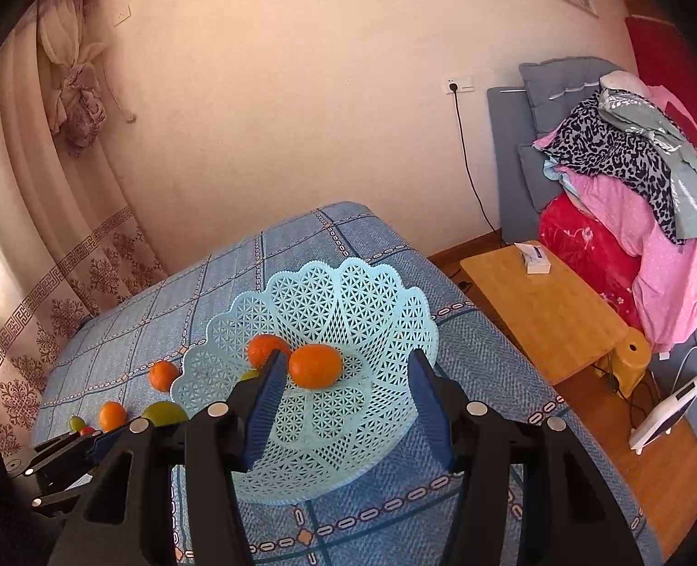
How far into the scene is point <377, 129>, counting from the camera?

1.042 m

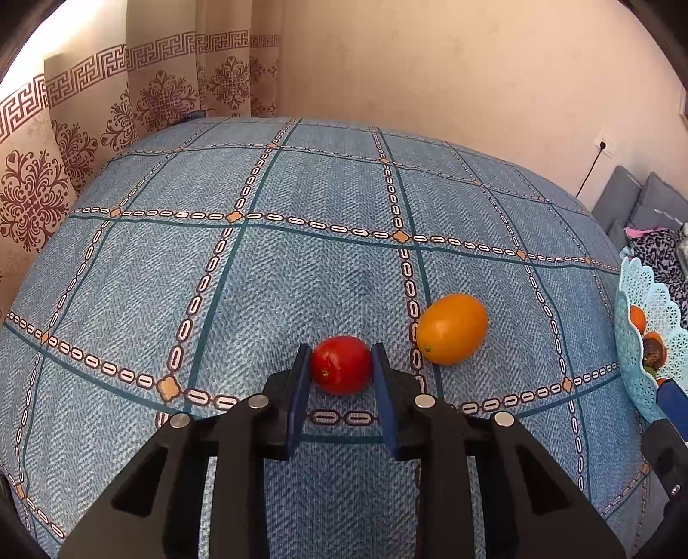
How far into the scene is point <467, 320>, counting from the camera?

0.121 m

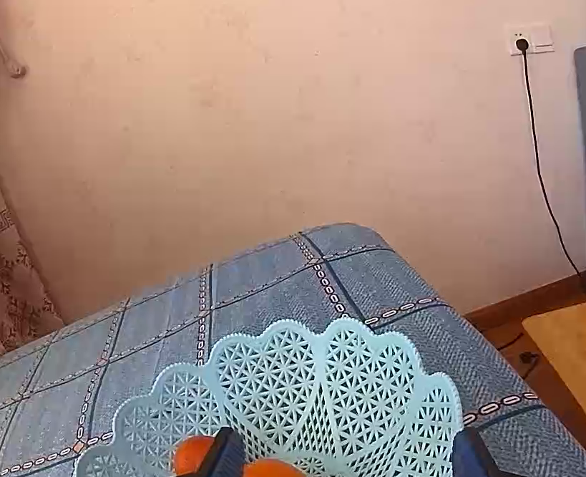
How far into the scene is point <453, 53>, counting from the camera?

1.094 m

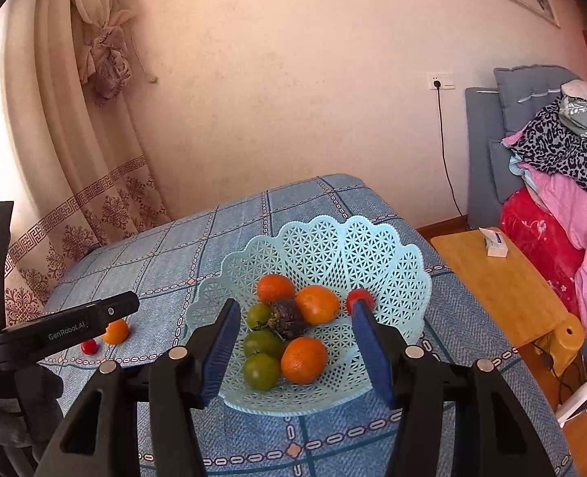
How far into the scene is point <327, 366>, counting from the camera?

0.187 m

